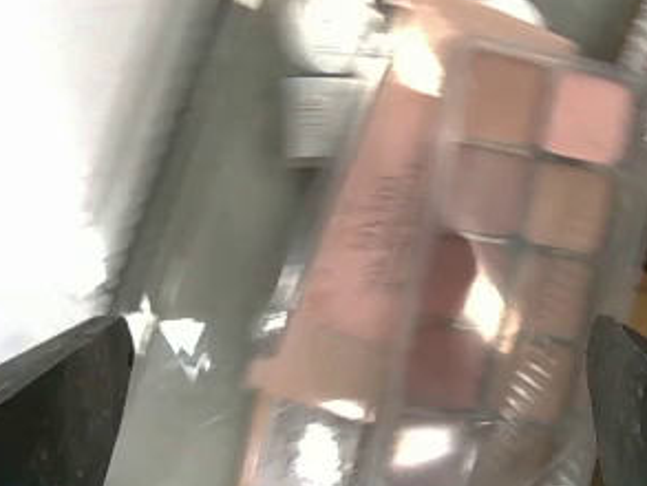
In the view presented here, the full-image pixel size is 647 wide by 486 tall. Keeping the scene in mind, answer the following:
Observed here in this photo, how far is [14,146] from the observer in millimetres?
228

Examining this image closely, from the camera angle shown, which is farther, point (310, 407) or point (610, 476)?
point (310, 407)

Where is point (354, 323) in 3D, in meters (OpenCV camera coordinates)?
(0.008, 0.020, 0.217)

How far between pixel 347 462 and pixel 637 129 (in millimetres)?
114

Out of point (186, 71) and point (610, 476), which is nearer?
point (610, 476)

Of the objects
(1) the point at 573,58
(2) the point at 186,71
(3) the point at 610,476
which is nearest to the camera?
(3) the point at 610,476

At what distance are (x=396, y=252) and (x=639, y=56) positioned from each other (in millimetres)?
85

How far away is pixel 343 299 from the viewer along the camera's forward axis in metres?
0.216

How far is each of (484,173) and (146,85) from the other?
0.090 metres

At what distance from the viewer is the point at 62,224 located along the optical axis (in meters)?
0.232

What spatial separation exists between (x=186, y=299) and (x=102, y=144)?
46 mm

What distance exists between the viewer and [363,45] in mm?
221

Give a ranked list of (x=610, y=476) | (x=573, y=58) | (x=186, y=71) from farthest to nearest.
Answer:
(x=186, y=71)
(x=573, y=58)
(x=610, y=476)

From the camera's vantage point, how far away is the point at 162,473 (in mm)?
245

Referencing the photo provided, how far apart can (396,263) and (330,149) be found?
4.0cm

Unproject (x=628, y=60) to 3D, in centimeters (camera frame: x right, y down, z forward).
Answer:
(8.2, -4.9, 22.8)

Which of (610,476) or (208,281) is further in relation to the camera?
(208,281)

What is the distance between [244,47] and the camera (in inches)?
8.91

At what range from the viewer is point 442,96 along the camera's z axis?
20.5 cm

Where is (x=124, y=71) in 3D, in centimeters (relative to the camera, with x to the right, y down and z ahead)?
(-5.0, -4.4, 22.6)

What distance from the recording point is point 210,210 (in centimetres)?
23.3

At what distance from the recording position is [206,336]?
0.784 ft

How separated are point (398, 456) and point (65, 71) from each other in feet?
0.431
